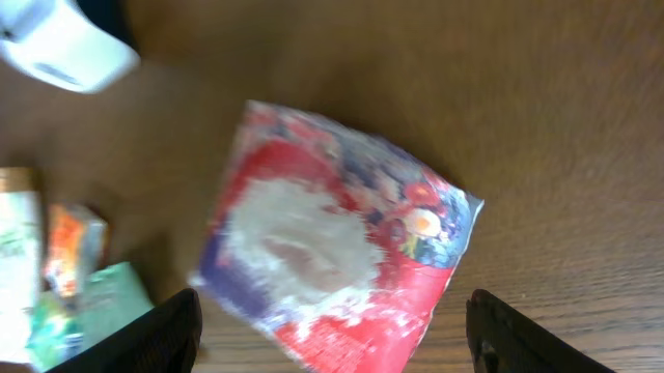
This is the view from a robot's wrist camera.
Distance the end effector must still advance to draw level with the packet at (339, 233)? 6 centimetres.
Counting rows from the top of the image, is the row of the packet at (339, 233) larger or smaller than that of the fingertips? Smaller.
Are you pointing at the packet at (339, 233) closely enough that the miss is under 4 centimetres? Yes.
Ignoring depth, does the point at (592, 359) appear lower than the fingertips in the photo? Yes.
